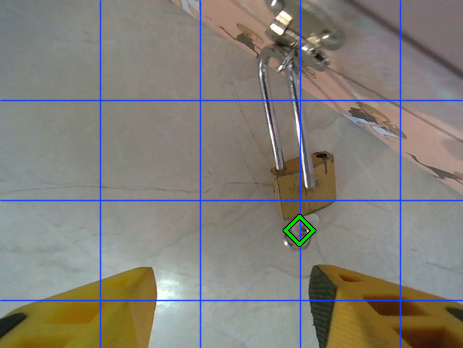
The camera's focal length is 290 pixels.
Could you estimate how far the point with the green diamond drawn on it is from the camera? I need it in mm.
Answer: 153 mm.
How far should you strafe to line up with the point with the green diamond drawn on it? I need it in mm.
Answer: 37 mm right.
